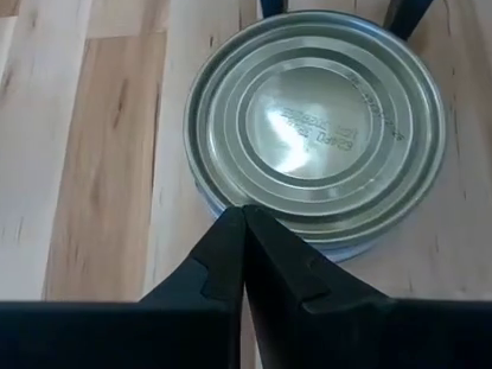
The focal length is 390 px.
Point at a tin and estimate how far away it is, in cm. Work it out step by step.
Location: (315, 121)
Edge pixels: (195, 78), (435, 174)
Apparent span = √((435 − 195)² + (174 − 78)²) = 258 px
Physical span ≈ 6.7 cm
Depth = focal length × physical span / apparent span = 390 × 6.7 / 258 = 10.1 cm
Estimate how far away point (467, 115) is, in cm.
13.7
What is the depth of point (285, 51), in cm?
10.8
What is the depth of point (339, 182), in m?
0.094
